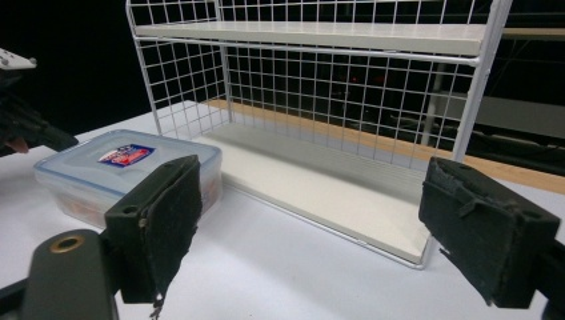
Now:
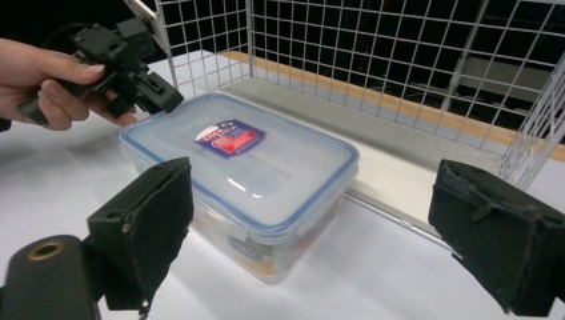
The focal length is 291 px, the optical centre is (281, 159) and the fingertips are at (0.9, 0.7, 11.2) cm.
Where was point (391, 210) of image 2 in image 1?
[347, 230]
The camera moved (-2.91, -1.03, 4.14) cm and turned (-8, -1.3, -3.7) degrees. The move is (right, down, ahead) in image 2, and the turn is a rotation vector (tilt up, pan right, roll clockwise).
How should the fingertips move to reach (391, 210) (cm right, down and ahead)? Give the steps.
In image 1: (347, 230)
Lens distortion: small
With the camera's turn undone = (347, 230) rotated by (8, 1.3, 3.7) degrees = (349, 193)
Parallax in x = 349 − 391 = -42 px
Pixels from centre = 349 − 281 = 68 px
Depth = (focal length × move right − pixels from centre × move ahead) / parallax = (291 × (-2.91) − 68 × 4.14) / (-42) = (-846.81 − 281.52) / (-42) = -1128.33 / (-42) = 26.9 cm
Right of the camera = (x − centre x) × depth / focal length = (391 − 281) × 26.9 / 291 = 10.2 cm
Down from the camera = (y − centre y) × depth / focal length = (210 − 159) × 26.9 / 291 = 4.7 cm
Offset = (right, down, depth) − fingertips = (10.2, 4.7, 26.9) − (0.9, 0.7, 11.2) = (9.3, 4.0, 15.7) cm
Between the fingers? no
